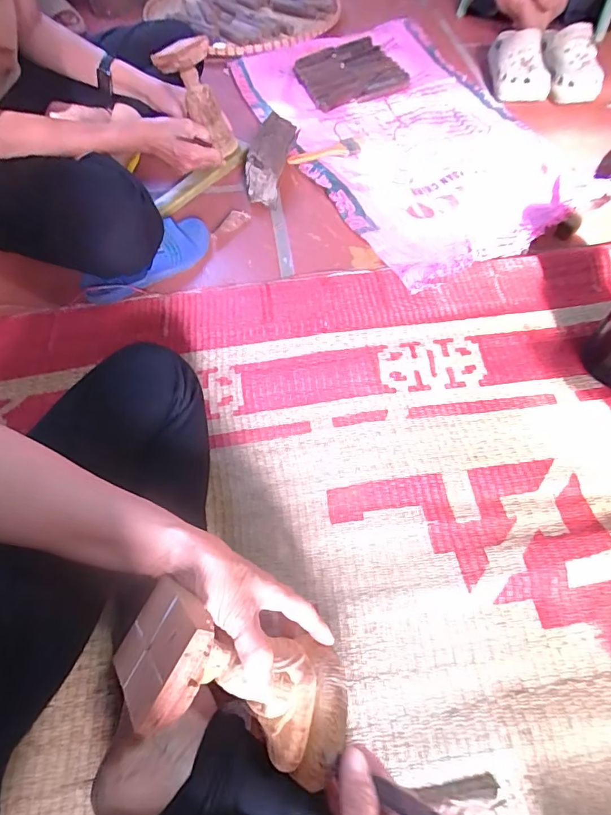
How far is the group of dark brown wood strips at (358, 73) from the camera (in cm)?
101.6
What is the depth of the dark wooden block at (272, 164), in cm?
83.7
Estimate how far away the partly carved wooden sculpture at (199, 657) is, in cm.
33.5
